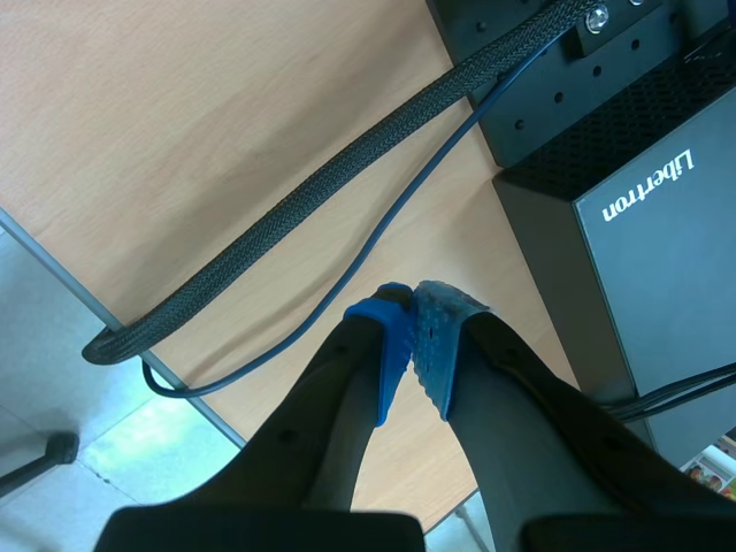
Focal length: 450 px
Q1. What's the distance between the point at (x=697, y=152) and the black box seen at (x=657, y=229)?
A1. It comes to 1.7 inches.

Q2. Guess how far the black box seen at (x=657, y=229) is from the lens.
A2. I'd estimate 9.5 inches.

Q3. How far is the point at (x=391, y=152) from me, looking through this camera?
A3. I'd estimate 10.4 inches.

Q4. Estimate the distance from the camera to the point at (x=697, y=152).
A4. Around 9.2 inches.

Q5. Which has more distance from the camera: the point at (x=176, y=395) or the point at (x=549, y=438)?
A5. the point at (x=176, y=395)

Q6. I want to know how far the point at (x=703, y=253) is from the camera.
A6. It's 10.2 inches away.

